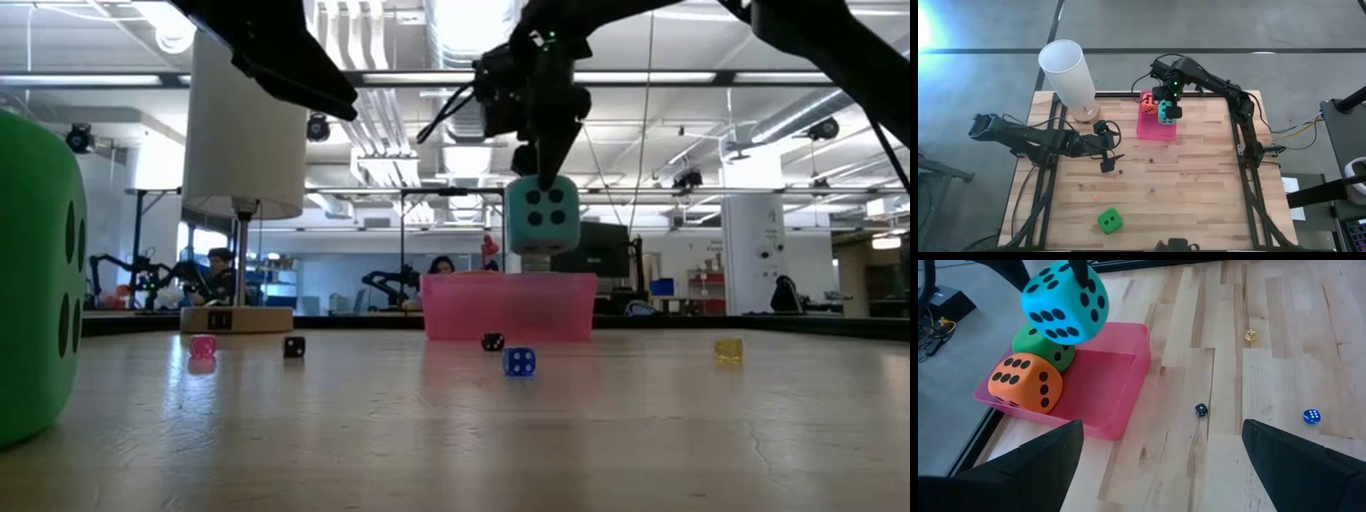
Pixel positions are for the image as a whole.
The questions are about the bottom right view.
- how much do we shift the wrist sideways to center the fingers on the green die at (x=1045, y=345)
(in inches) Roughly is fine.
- left: 7 in
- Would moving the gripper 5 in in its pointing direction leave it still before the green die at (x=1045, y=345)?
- yes
